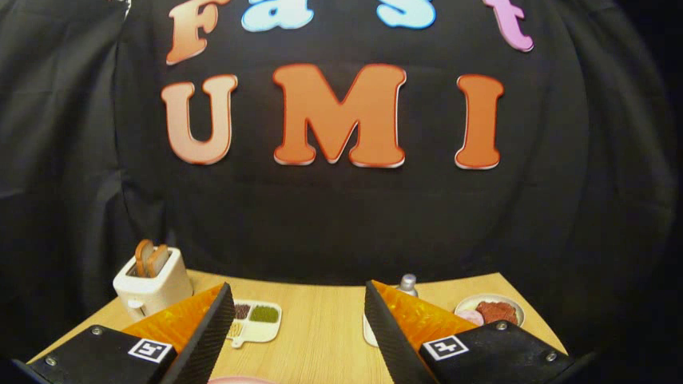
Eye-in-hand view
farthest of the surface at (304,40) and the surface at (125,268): The surface at (304,40).
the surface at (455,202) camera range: 72 cm.
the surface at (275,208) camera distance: 76 cm.
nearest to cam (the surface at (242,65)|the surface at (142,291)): The surface at (142,291).
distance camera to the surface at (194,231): 84 cm.
